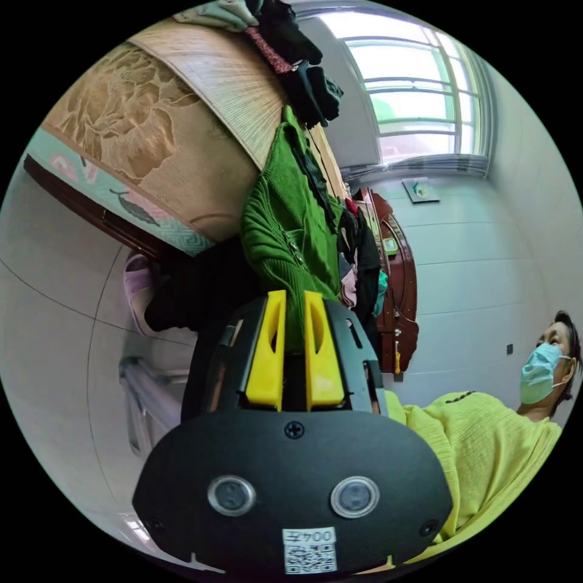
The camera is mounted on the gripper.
[request] Does the spot at (161, 366) or the spot at (275, 156) sit farther from the camera?
[reply] spot at (161, 366)
